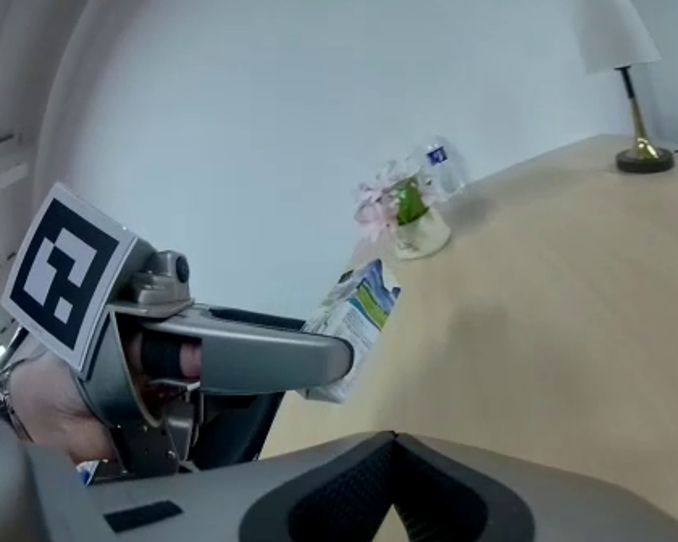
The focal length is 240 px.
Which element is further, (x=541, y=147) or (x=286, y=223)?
(x=286, y=223)

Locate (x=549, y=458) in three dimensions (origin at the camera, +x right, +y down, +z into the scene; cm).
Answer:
(13.8, 12.6, 9.3)

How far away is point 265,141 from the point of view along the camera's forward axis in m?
0.91

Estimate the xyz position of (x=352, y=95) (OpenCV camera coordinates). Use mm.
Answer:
(20, -588, 757)

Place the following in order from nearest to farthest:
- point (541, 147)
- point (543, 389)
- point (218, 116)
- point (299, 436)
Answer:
point (543, 389) → point (299, 436) → point (541, 147) → point (218, 116)

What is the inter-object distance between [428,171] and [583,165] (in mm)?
480

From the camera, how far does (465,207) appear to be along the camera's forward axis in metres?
0.59

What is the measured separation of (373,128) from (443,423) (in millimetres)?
874

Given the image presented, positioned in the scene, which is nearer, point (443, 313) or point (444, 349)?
point (444, 349)

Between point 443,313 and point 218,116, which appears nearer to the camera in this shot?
point 443,313

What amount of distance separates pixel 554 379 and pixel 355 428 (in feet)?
0.68

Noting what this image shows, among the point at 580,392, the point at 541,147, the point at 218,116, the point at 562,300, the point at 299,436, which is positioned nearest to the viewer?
the point at 580,392

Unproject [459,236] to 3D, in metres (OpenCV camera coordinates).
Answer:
(0.246, -0.080, 0.469)

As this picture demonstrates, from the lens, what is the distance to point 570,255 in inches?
8.99

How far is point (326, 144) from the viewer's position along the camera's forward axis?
0.85 metres

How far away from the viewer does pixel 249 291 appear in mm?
1294

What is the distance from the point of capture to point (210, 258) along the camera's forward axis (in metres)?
1.26

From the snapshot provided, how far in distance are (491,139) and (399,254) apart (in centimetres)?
56.3

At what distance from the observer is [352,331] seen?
0.527ft

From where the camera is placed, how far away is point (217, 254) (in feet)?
4.04

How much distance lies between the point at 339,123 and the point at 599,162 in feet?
2.56

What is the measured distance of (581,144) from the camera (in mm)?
515

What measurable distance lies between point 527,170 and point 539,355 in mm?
675
